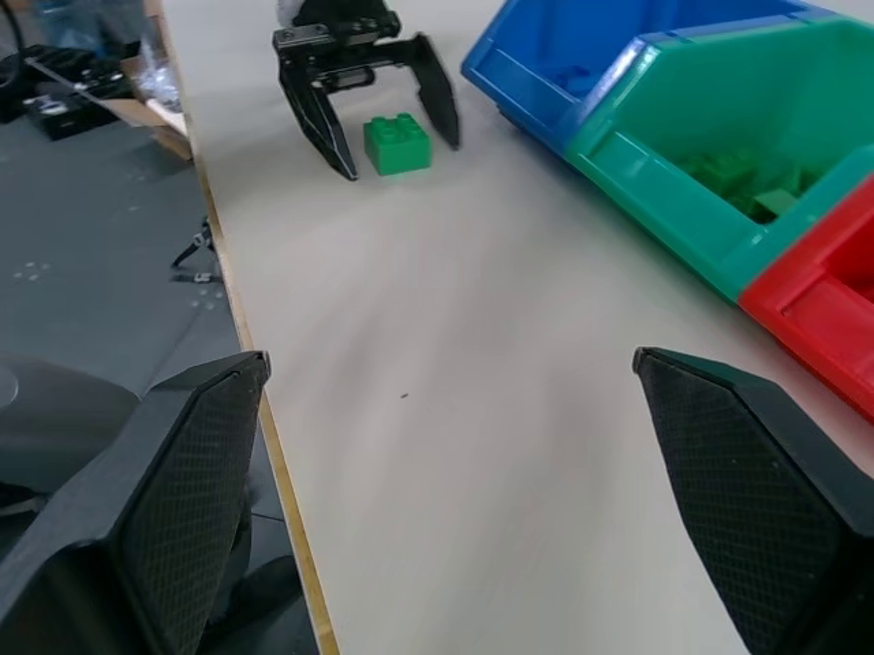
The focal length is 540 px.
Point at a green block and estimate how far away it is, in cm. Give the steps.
Position in the image: (396, 142)
Edge pixels: (366, 148), (428, 139)
Apparent span = √((428 - 366)² + (148 - 139)²) = 63 px
Actual span ≈ 3.7 cm
Depth = focal length · actual span / apparent span = 540 · 3.7 / 63 = 31.7 cm
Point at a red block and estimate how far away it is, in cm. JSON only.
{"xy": [811, 299], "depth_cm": 19.8}
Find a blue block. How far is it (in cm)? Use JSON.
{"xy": [548, 60], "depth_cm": 36.0}
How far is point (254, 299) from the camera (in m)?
0.246
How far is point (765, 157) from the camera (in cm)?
31.6
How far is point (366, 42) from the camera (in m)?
0.320
